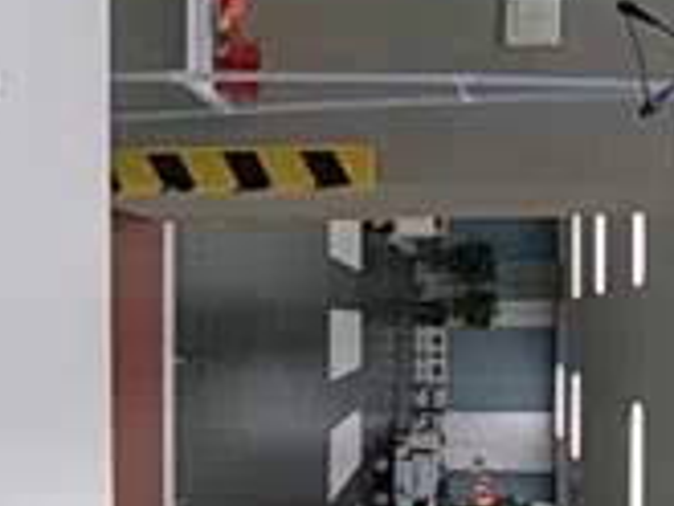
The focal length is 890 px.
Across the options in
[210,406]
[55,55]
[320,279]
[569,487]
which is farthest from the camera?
[569,487]

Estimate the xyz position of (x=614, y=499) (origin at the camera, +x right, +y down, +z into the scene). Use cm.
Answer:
(287.4, 256.1, 895.7)

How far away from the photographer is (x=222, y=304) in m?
3.734

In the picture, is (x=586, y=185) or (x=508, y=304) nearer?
(x=586, y=185)

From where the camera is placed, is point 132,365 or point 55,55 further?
point 132,365

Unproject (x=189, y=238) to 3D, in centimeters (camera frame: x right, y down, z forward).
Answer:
(-55.1, -4.9, 334.0)

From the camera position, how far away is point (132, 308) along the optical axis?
2.744 m

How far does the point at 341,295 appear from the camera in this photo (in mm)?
7156

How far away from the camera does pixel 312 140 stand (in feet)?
6.997

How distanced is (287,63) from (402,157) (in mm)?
360

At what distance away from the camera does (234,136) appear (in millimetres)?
2149

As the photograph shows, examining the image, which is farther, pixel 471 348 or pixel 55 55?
pixel 471 348

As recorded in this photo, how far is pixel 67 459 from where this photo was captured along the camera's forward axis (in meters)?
0.459

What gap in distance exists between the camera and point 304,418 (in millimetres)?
5489

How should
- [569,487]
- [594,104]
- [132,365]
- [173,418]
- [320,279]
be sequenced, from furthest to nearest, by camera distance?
1. [569,487]
2. [320,279]
3. [173,418]
4. [132,365]
5. [594,104]

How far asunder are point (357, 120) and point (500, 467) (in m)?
8.321

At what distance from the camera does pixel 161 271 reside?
3005mm

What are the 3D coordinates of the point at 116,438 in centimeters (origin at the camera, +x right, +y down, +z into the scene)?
(-65.1, 55.0, 257.7)

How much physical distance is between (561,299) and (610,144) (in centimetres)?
808.8

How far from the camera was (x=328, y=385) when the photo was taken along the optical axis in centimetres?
649.4

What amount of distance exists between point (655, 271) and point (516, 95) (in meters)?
6.552

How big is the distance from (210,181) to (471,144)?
0.634 meters

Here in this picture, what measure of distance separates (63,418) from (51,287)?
2.73 inches
